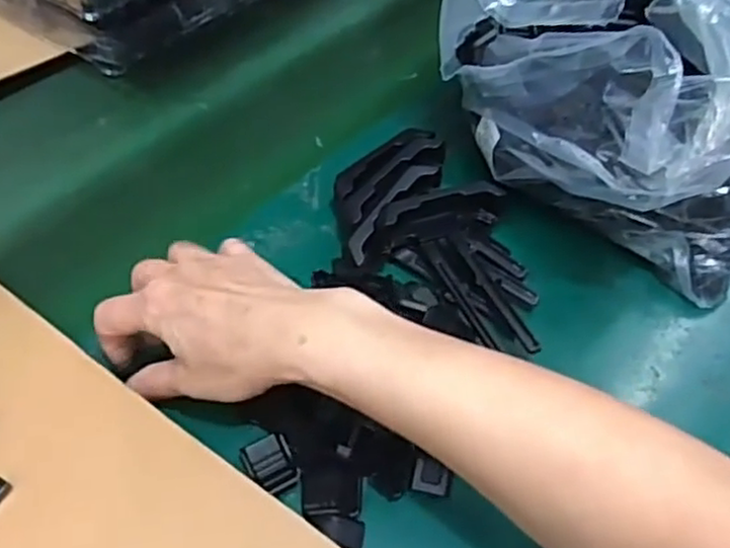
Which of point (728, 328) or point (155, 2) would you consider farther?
point (155, 2)

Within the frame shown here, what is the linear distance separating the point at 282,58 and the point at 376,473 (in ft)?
1.335

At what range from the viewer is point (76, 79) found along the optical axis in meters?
0.603

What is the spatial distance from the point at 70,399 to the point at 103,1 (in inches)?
13.89

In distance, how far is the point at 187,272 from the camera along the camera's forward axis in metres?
0.365

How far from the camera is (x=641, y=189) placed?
38.0cm

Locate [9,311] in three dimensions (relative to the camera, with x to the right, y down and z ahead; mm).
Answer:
(-195, 20, 396)

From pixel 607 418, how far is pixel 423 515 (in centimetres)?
13.1

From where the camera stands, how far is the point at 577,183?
0.418 metres

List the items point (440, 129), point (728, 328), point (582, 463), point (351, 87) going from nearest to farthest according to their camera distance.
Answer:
point (582, 463)
point (728, 328)
point (440, 129)
point (351, 87)

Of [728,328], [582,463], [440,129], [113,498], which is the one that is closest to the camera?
[582,463]

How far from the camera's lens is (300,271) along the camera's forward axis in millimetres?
454

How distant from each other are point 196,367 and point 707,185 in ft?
0.916

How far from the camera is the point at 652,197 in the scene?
37.8cm

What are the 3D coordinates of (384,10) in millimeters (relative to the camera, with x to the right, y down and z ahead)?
(19, -256, 677)

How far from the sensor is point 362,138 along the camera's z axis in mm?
551

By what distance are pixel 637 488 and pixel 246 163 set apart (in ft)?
1.262

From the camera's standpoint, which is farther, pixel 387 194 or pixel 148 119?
pixel 148 119

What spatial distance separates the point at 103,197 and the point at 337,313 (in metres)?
0.269

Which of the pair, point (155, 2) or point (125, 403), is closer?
point (125, 403)

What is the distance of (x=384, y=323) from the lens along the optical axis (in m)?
0.323

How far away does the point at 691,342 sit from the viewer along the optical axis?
444 millimetres

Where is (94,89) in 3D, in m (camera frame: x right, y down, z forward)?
(-0.225, -0.154, 0.593)
